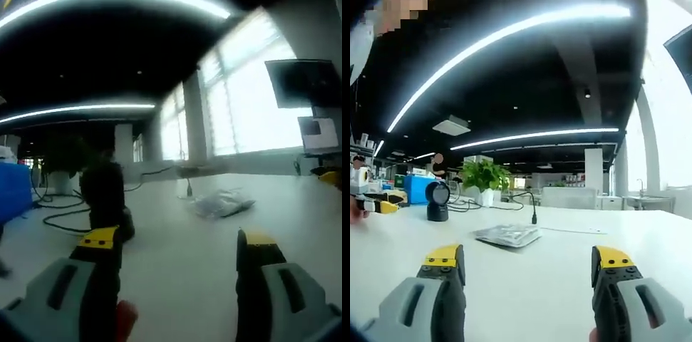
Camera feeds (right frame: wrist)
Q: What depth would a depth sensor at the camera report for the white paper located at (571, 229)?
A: Roughly 44 cm.
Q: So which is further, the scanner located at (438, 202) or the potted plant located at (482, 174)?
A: The potted plant.
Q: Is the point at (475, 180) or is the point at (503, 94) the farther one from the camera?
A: The point at (503, 94).
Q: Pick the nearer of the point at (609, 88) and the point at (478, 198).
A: The point at (478, 198).
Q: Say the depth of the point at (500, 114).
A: Roughly 356 cm.
